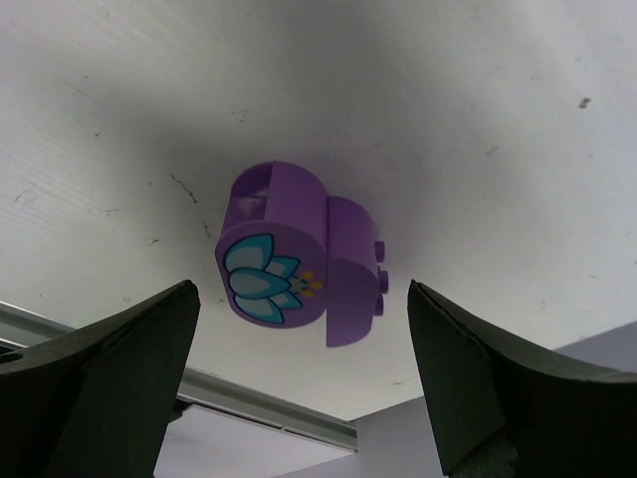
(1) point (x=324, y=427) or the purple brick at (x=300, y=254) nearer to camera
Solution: The purple brick at (x=300, y=254).
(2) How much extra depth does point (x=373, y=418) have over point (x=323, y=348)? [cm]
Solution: About 14.1 cm.
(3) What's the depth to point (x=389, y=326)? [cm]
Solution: About 22.6 cm.
